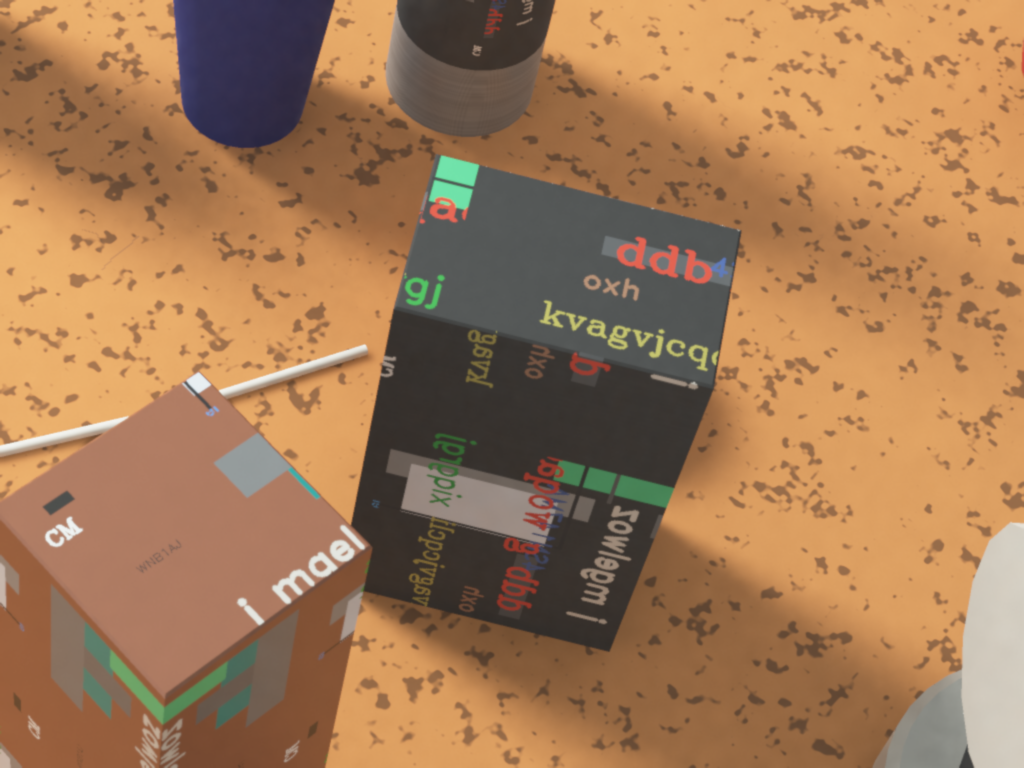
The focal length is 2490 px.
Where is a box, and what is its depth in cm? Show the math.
Pixel: (537, 399)
Edge pixels: (382, 368), (691, 445)
Apparent size = √((691 - 382)² + (445 - 368)²) = 318 px
Real size ≈ 9.6 cm
Depth = focal length · real size / apparent size = 2490 · 9.6 / 318 = 75.2 cm
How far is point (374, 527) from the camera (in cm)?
82.9
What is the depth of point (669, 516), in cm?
90.2
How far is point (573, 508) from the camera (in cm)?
79.7
